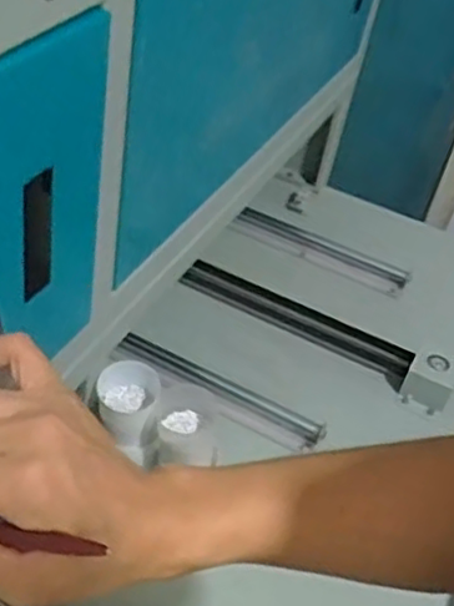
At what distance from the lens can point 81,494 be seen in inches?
12.20

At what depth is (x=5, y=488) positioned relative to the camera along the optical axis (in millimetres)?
300

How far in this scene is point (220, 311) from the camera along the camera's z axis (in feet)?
3.565

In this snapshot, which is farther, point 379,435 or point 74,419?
point 379,435

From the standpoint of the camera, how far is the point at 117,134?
598 millimetres

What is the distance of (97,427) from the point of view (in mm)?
350

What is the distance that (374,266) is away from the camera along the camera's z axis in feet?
3.870

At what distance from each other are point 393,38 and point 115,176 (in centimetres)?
92.4

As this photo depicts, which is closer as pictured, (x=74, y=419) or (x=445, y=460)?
(x=74, y=419)

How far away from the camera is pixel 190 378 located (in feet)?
3.177

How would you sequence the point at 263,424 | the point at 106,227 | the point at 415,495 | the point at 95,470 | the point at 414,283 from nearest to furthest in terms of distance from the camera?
the point at 95,470 < the point at 415,495 < the point at 106,227 < the point at 263,424 < the point at 414,283

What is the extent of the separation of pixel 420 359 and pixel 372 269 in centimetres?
19.6

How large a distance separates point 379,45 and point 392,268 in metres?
0.452

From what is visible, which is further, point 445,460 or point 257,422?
point 257,422

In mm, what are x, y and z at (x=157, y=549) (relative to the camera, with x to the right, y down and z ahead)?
(-30, 105, 332)

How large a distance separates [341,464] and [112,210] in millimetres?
348

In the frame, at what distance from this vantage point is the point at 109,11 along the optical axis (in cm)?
50.5

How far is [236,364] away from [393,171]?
1.954 feet

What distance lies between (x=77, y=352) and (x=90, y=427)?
0.401 m

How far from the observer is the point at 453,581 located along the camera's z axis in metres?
0.385

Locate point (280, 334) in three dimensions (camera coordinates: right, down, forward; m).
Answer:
(0.071, 0.044, 1.076)

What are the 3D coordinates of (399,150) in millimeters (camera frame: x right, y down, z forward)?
(320, -284, 1472)

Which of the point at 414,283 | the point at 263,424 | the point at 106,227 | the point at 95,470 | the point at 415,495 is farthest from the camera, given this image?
the point at 414,283
